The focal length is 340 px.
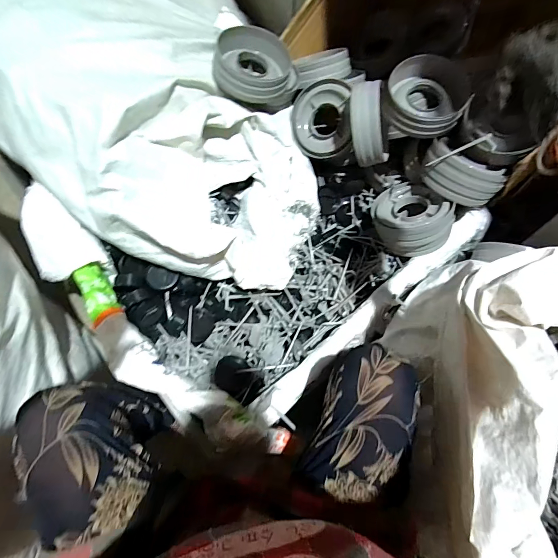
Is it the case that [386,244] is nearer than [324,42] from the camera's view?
Yes

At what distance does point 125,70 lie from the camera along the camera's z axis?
681mm

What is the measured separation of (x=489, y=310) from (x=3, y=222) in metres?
1.362

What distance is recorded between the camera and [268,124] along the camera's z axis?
751mm

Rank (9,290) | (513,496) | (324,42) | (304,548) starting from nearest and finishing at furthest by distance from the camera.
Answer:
(304,548) < (513,496) < (9,290) < (324,42)

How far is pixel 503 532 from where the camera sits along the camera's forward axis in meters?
0.361

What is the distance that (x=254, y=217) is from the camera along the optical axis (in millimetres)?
722

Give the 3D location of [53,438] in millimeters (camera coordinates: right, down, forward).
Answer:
(-260, 184, 388)

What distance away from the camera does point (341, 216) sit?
86.3 centimetres

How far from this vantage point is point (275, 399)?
23.51 inches

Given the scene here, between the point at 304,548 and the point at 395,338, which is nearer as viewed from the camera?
the point at 304,548

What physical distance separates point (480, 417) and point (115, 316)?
0.647 m

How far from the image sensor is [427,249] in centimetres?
73.7

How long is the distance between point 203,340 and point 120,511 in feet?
1.181

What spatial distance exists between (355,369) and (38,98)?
70.1 centimetres

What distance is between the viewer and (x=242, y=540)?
0.924 feet

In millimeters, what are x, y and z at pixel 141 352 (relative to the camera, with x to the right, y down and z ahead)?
(-261, 139, 640)

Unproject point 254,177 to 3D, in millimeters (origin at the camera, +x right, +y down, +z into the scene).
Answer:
(-54, -226, 750)

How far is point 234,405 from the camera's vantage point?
605 millimetres

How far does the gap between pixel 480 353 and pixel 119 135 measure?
0.684 metres

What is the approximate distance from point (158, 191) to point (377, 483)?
567 mm

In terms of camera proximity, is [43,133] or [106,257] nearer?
[43,133]

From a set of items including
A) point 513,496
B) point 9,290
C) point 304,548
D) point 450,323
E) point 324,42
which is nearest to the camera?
point 304,548
